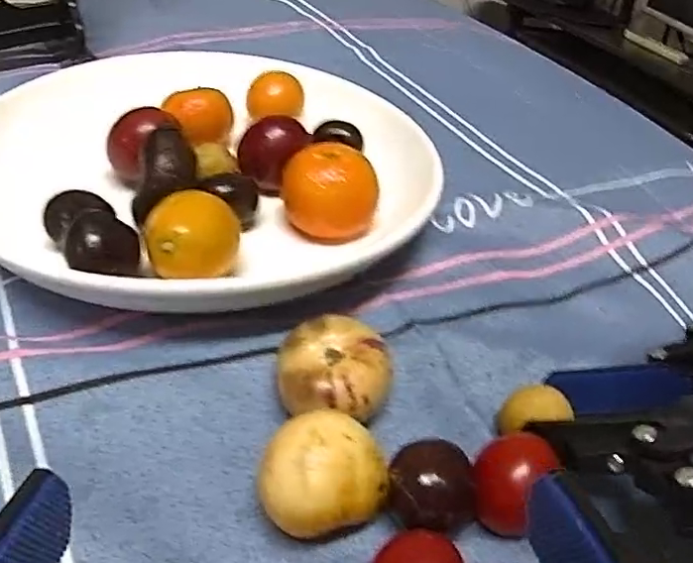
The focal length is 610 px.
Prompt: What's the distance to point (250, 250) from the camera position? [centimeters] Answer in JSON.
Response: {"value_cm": 26.9}

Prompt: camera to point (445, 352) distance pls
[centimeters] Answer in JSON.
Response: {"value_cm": 24.0}

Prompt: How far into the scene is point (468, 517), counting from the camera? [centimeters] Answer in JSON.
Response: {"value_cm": 17.8}

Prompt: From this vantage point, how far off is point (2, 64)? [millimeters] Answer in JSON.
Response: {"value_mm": 428}

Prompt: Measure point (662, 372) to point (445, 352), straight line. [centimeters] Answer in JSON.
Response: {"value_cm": 8.6}

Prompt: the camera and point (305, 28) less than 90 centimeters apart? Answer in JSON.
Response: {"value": true}

